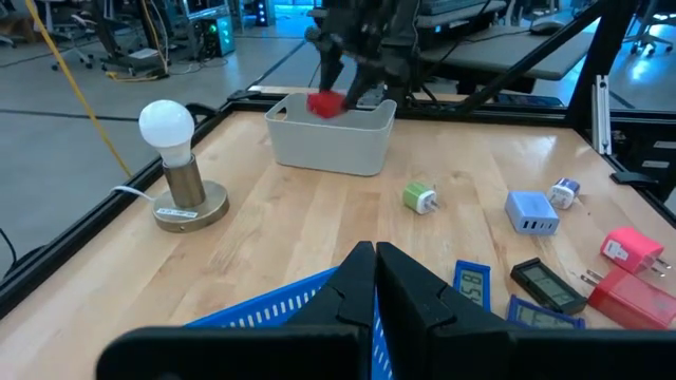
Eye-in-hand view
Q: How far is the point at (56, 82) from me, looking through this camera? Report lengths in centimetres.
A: 366.9
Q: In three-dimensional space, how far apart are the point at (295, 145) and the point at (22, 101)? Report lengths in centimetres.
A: 402.0
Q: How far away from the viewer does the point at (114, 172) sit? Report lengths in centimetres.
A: 213.6
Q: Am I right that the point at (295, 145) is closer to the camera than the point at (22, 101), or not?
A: yes
